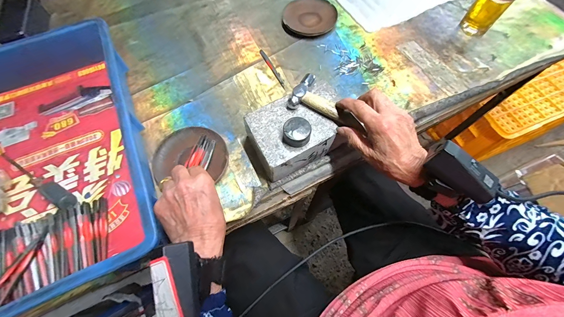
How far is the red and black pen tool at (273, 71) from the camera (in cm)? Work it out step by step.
Opposite edges: (260, 49), (285, 88)
Real size across the line of sight ≈ 8.9 cm
Size in pixels = √((285 - 260)² + (88 - 49)²) = 46 px
Focal length ≈ 240 px
Depth = focal length × real size / size in pixels = 240 × 8.9 / 46 = 46.4 cm
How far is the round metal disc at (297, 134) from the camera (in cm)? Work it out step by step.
Opposite edges: (297, 116), (297, 147)
Real size across the line of sight ≈ 4.3 cm
Size in pixels = 147 - 116 = 31 px
Depth = focal length × real size / size in pixels = 240 × 4.3 / 31 = 33.3 cm
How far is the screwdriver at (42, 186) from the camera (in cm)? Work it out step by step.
Opposite edges: (0, 153), (73, 206)
Real size across the line of sight ≈ 13.8 cm
Size in pixels = √((73 - 0)² + (206 - 153)²) = 90 px
Depth = focal length × real size / size in pixels = 240 × 13.8 / 90 = 36.8 cm
